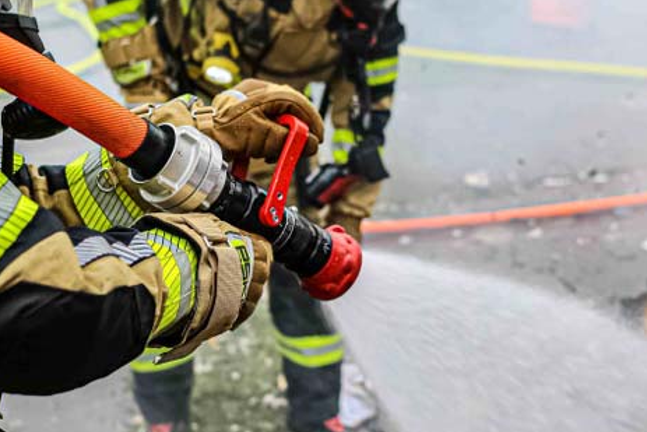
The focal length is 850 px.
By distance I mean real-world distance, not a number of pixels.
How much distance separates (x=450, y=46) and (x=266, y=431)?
23.4 feet

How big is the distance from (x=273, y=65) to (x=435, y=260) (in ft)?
5.54

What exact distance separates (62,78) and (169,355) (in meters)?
0.53

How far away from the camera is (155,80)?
3.30 m

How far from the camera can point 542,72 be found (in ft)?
27.0

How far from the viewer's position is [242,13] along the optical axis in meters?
3.19

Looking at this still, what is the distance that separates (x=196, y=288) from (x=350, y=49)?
2108 millimetres

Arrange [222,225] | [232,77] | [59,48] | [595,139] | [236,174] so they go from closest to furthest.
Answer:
[222,225]
[236,174]
[232,77]
[595,139]
[59,48]

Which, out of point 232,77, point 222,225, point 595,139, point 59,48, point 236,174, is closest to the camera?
point 222,225

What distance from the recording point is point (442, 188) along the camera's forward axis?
5705 mm

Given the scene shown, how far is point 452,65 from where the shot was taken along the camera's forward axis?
8.87 metres

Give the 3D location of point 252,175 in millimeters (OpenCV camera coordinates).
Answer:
(-248, -147, 3065)

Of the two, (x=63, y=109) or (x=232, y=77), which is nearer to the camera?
(x=63, y=109)

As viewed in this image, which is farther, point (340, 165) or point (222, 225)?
point (340, 165)

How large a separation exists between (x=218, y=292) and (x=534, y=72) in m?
7.38

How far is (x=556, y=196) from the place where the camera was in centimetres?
536

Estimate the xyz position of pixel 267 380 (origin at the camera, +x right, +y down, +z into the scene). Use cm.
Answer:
(-24, 72, 382)

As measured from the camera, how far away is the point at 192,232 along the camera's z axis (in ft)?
4.70

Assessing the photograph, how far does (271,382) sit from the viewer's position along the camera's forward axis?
381 centimetres

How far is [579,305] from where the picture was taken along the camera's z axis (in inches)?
154

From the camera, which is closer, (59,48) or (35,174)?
(35,174)

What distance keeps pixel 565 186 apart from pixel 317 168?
2565 mm

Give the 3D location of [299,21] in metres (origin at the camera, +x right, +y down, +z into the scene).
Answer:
(-0.09, -0.73, 3.20)
